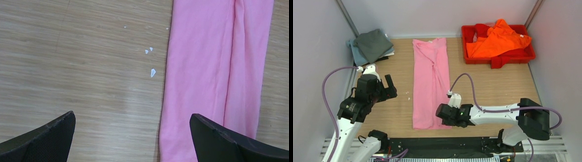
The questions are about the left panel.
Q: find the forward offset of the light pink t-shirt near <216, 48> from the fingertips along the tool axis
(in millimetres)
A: The light pink t-shirt near <216, 48> is 239 mm ahead.
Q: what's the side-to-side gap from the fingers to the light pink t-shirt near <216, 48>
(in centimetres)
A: My estimate is 16.5 cm to the right.
